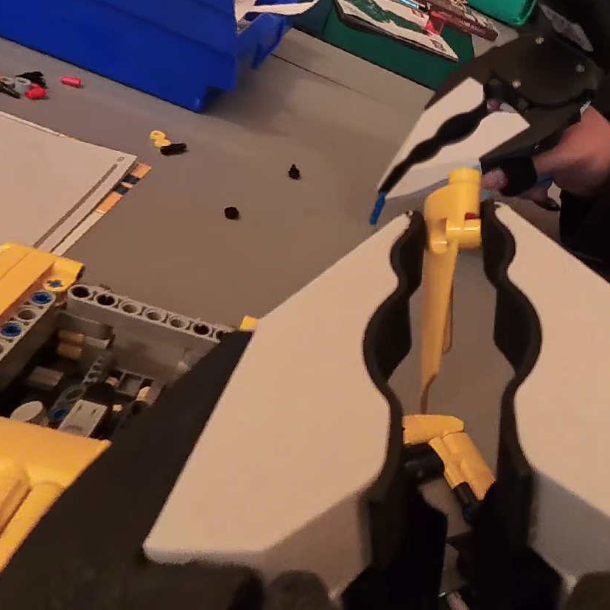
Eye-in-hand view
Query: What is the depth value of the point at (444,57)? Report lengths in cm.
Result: Looks like 79.9 cm.
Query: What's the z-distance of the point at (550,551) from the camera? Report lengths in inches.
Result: The point at (550,551) sits about 2.7 in away.
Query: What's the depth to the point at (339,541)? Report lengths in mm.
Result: It's about 70 mm away.
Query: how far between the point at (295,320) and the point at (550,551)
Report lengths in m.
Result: My estimate is 0.052 m.
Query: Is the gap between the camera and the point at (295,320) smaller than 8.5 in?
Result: Yep
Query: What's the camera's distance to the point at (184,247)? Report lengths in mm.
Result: The depth is 333 mm.
